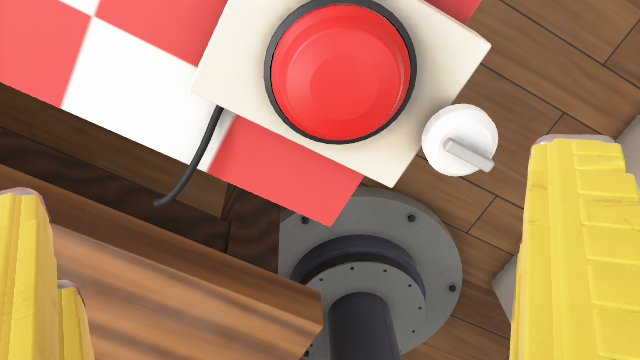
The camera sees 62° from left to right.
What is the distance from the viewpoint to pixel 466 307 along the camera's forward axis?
143.4cm

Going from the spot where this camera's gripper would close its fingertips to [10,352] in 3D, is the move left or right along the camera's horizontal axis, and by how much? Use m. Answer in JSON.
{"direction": "left", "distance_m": 0.042}

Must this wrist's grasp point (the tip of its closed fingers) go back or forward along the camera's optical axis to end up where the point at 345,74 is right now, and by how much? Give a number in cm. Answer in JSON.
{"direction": "forward", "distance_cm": 15.9}

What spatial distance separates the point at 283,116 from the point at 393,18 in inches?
3.56

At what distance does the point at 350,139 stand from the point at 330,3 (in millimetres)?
88

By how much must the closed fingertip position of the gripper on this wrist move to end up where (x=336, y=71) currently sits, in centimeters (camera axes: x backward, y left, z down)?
(-15.9, -1.7, -7.6)

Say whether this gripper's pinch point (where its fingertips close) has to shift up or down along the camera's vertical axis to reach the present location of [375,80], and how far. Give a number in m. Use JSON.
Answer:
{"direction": "up", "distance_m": 0.071}

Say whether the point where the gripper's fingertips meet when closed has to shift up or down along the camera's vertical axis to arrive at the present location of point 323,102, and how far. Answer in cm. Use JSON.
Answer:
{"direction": "up", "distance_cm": 5.9}

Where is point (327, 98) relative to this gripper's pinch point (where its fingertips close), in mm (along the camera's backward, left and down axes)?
(-166, -12, -61)

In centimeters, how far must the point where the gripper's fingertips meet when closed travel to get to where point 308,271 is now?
109.7

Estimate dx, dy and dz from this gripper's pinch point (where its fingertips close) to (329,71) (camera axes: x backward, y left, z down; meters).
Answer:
(-0.159, -0.013, -0.076)

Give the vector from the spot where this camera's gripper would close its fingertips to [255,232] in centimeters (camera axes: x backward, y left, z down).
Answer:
(-46.0, 6.6, 4.6)

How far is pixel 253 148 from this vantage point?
0.41m

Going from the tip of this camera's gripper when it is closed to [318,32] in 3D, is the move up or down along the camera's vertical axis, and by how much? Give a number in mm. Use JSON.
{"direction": "up", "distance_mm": 96}

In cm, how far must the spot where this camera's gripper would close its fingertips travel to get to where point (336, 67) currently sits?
17.7

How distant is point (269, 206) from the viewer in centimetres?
66.9

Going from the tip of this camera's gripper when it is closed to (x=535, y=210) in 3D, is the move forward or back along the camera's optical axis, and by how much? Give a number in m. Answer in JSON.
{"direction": "back", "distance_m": 0.040}

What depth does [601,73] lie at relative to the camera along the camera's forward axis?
1.13 metres

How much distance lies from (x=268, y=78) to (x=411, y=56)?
8.9 centimetres

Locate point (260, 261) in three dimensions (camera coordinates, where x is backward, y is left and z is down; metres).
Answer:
(-0.567, 0.063, 0.087)
